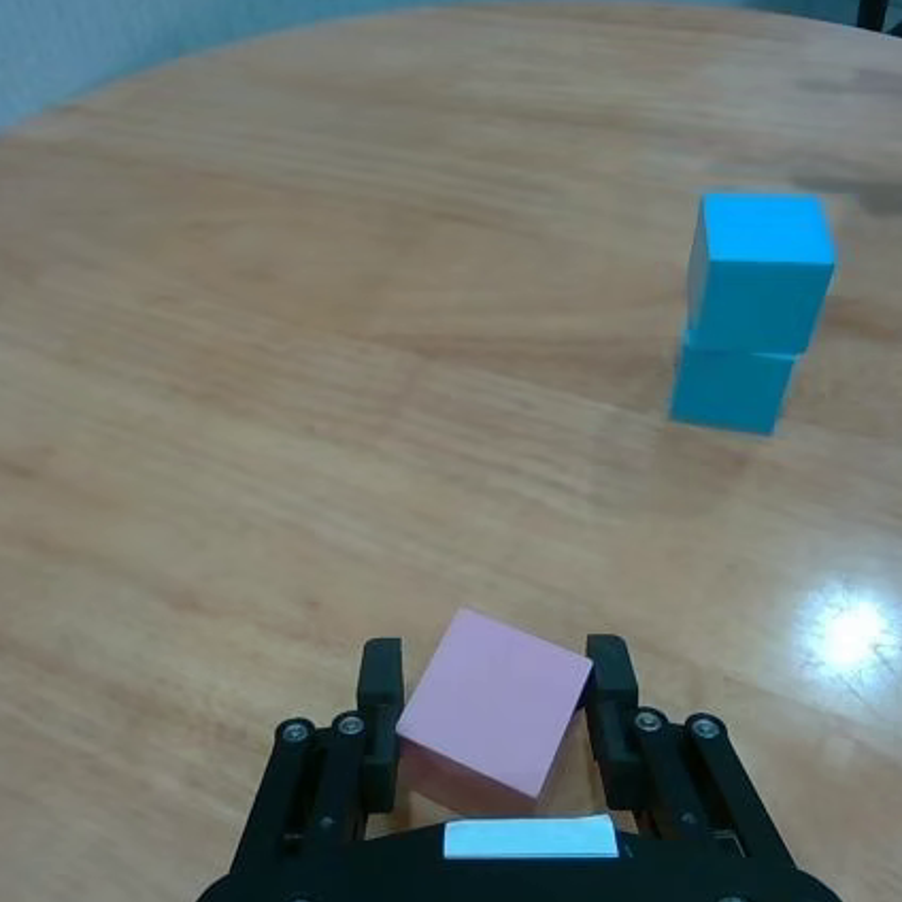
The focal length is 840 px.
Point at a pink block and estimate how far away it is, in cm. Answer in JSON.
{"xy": [490, 707], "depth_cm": 16.1}
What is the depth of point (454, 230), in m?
0.324
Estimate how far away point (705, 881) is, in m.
0.099
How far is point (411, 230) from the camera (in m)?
0.326
